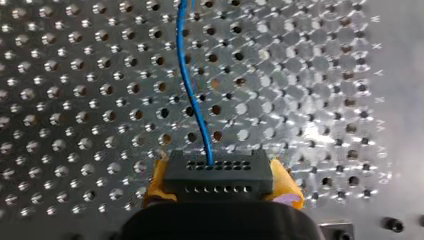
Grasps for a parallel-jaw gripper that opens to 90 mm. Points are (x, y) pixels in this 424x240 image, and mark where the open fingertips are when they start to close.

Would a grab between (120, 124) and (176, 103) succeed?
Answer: No

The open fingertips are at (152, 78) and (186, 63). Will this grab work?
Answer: No

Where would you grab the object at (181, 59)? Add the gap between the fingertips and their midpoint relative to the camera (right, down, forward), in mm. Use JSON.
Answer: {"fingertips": [[175, 100], [204, 85]], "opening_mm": 24, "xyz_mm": [-17, -26, 220]}

